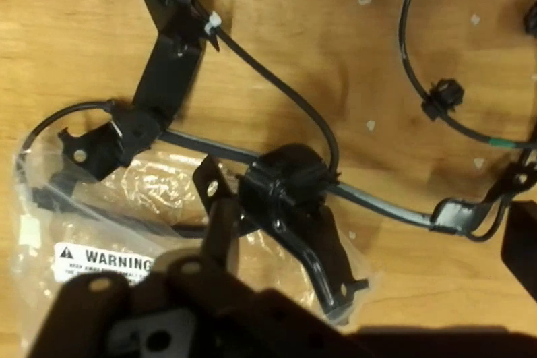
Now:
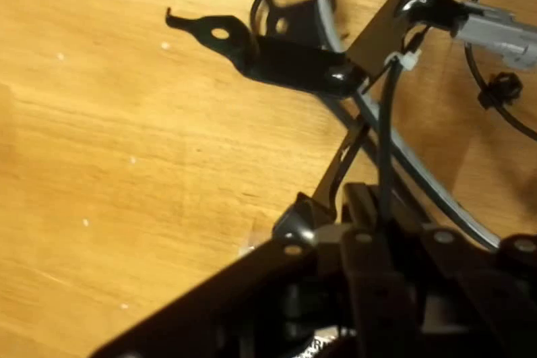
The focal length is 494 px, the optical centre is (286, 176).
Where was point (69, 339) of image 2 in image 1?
out of view
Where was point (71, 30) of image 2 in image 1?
out of view
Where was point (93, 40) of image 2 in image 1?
out of view
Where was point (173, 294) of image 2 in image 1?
out of view
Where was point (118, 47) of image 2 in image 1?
out of view
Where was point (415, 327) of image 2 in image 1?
on the gripper
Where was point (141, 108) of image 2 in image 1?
out of view
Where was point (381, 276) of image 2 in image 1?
on the gripper
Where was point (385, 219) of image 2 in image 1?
on the gripper
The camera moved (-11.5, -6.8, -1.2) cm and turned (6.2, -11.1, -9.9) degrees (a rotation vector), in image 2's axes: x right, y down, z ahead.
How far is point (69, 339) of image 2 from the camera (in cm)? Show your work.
In image 1: out of view, so can't triangulate
Depth by eye ~ 45.2 cm
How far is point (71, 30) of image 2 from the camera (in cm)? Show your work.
In image 1: out of view, so can't triangulate
Depth by eye ~ 36.6 cm
